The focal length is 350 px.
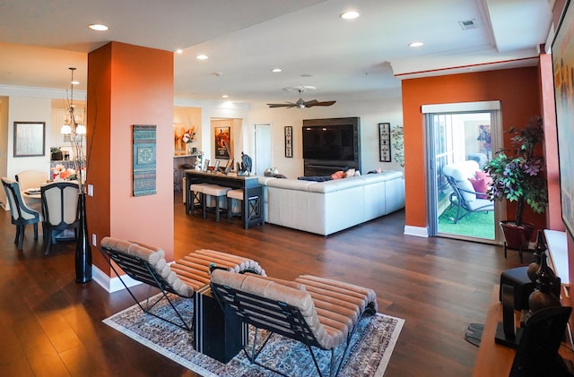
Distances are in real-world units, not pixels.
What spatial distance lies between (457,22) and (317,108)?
7.09m

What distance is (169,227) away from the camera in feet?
13.5

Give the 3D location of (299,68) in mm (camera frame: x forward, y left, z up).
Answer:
(5938, -205, 2034)

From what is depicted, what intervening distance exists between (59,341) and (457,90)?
5609mm

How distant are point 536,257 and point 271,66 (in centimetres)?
480

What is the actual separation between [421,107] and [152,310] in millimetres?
4721

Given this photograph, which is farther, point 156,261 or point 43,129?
point 43,129

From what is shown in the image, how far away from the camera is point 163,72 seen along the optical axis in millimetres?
3943

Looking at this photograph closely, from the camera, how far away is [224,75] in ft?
21.4

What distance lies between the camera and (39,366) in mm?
2387

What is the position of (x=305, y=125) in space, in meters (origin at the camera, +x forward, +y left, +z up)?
(10.84, -0.57, 1.94)

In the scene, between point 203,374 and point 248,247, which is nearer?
point 203,374

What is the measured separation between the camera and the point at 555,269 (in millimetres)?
2156

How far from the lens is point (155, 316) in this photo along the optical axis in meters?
3.07

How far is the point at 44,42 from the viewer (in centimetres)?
358

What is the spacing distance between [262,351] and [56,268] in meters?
3.17

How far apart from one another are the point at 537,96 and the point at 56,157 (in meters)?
11.1

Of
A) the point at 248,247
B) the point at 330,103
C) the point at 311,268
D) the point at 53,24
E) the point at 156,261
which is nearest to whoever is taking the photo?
the point at 156,261

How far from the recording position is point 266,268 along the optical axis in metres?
4.32

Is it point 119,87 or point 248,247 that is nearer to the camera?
point 119,87

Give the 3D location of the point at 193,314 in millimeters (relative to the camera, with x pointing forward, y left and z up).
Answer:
(2820, 753, -1016)

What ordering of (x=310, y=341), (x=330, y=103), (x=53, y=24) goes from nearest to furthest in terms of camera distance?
(x=310, y=341)
(x=53, y=24)
(x=330, y=103)

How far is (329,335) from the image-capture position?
2.10m
